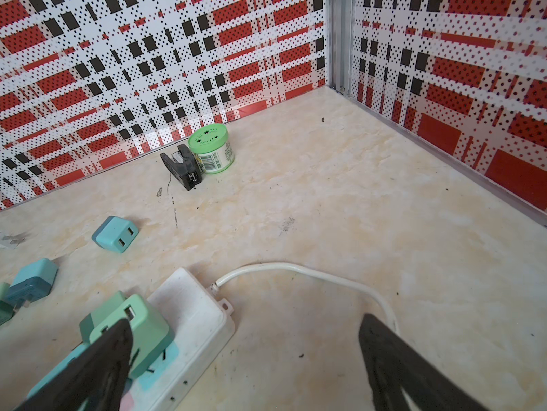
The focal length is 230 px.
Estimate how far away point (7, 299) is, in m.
0.288
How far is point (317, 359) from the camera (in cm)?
18.0
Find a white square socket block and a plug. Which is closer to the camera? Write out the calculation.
White square socket block: at (198, 319), depth ≈ 19.5 cm
Plug: at (114, 236), depth ≈ 30.7 cm
Depths: 19.5 < 30.7
Closer: white square socket block
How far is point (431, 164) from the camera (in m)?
0.276
